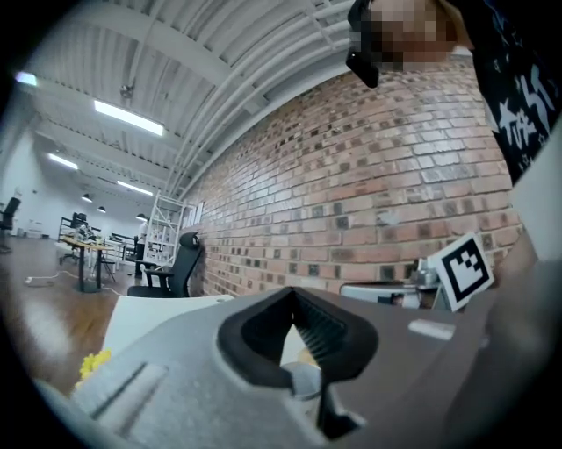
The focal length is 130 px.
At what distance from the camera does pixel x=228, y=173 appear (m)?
1.221 metres
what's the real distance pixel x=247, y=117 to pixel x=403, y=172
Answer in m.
1.853 metres
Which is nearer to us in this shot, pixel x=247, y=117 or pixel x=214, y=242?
pixel x=214, y=242
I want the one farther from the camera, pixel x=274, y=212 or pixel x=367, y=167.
pixel x=274, y=212
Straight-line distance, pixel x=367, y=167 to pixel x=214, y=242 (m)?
1.172 metres
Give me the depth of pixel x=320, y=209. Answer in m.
0.522 metres
